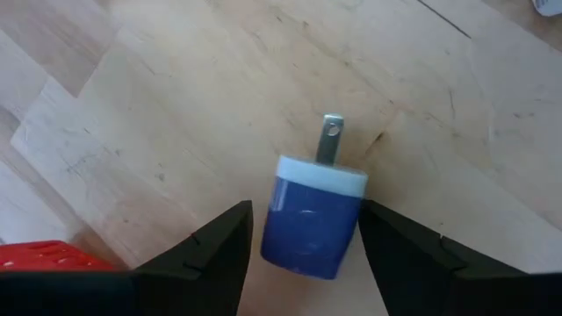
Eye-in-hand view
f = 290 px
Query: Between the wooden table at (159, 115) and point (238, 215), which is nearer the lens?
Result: Point (238, 215).
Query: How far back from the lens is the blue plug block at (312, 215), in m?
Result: 0.09 m.
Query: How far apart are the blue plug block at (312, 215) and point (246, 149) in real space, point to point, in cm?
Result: 4 cm.
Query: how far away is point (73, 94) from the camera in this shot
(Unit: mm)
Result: 137 mm.
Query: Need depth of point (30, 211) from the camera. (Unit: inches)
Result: 6 in.
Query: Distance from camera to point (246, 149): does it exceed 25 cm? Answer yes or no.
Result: No.
